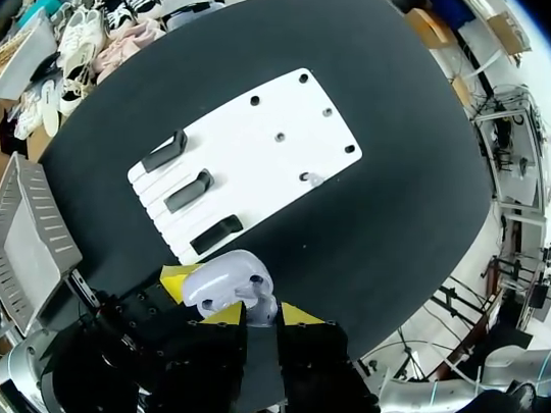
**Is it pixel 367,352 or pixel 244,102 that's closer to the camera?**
pixel 244,102

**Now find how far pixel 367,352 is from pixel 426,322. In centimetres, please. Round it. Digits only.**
166

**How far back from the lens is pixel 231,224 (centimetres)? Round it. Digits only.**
24

